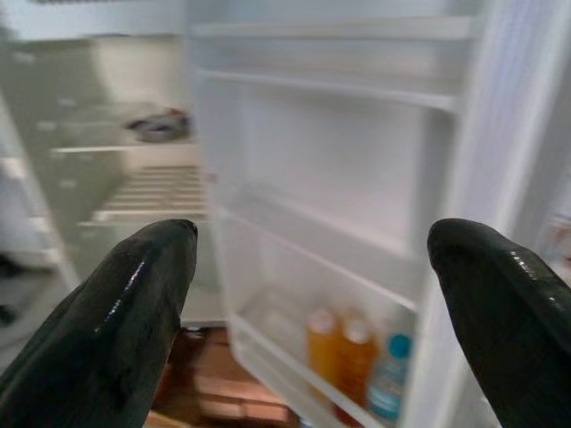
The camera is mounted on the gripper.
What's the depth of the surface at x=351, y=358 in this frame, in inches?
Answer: 19.4 in
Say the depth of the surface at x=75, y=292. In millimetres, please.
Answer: 65 mm
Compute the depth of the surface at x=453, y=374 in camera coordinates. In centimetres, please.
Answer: 33.0 cm
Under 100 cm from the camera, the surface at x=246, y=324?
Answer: Yes
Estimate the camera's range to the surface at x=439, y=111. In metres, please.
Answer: 0.305 m
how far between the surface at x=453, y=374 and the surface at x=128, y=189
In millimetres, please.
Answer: 795 mm
